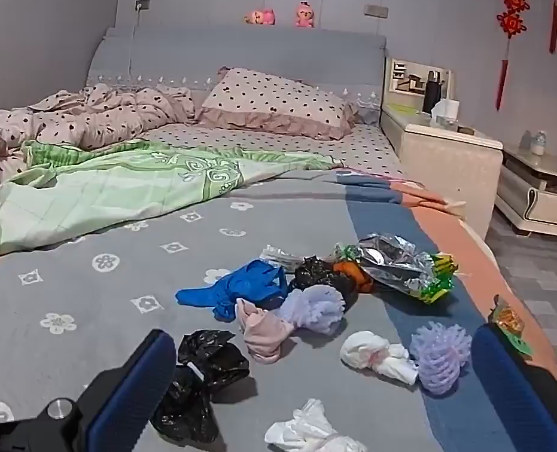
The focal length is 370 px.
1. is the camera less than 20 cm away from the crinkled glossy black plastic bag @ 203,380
No.
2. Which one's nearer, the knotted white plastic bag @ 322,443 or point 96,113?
knotted white plastic bag @ 322,443
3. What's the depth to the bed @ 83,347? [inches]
13.9
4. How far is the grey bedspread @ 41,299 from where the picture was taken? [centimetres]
41.1
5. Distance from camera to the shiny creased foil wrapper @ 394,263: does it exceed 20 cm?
Yes.
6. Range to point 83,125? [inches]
47.5
